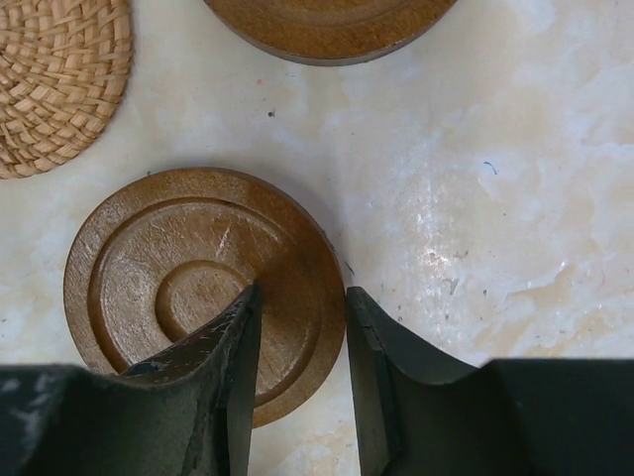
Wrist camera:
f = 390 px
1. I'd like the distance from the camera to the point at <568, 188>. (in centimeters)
15 centimeters
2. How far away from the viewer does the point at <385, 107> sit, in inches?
6 inches
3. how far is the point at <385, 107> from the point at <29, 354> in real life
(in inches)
7 inches
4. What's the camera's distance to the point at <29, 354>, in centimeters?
17 centimeters
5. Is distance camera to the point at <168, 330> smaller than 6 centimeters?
Nope
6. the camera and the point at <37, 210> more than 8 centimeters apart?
Yep
